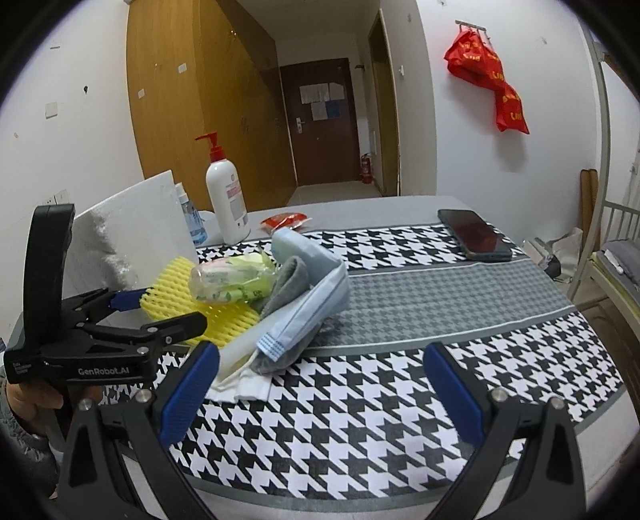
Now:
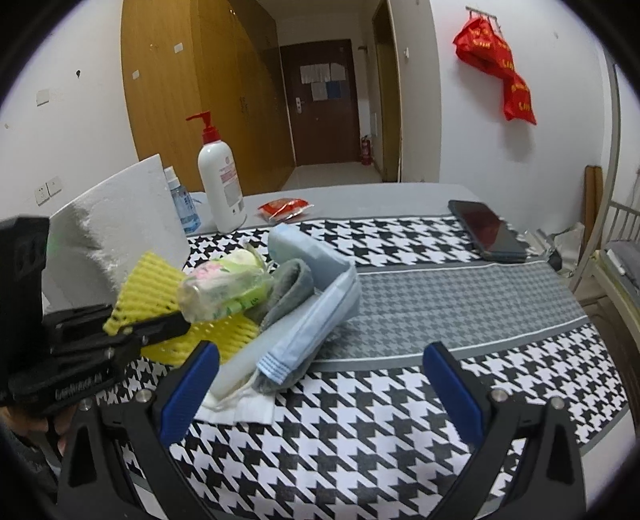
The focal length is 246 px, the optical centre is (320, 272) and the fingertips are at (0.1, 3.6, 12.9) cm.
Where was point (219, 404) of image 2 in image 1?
[221, 384]
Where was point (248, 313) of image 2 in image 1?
[252, 305]
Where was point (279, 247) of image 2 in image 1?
[280, 247]
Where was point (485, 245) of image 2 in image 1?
[470, 248]
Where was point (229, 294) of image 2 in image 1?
[230, 280]
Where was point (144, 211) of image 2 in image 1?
[157, 221]
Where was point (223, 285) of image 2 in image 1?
[224, 272]
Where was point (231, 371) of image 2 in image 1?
[234, 352]
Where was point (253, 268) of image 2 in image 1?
[256, 264]
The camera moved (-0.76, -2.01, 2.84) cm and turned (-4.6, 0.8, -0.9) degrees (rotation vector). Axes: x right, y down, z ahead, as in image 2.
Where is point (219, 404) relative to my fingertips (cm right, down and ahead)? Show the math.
In image 1: (221, 384)
Lens distortion: too large to triangulate
Depth ≈ 14.7 cm
Right of the camera ≈ -7.3 cm
Down from the camera ≈ 9.5 cm
Offset = (right, down, depth) − fingertips = (-7.3, 9.5, 14.7) − (0.1, 3.6, 12.9) = (-7.4, 5.9, 1.8) cm
Would closing now pinch that exact spot? no
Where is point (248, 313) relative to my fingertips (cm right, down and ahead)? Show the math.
In image 1: (252, 305)
Lens distortion: small
With the camera's turn undone = (252, 305) rotated by (4.6, -0.8, 0.9) degrees = (248, 284)
Parallax in y = 284 − 313 = -29 px
Pixels from centre = 284 − 272 = 12 px
Depth = (focal length × move down − pixels from centre × move ahead) / parallax = (246 × (-2.01) − 12 × 2.84) / (-29) = (-494.46 − 34.08) / (-29) = -528.54 / (-29) = 18.2 cm
Right of the camera ≈ -5.6 cm
Down from the camera ≈ 3.2 cm
Offset = (right, down, depth) − fingertips = (-5.6, 3.2, 18.2) − (0.1, 3.6, 12.9) = (-5.7, -0.4, 5.3) cm
Would closing now pinch that exact spot? no
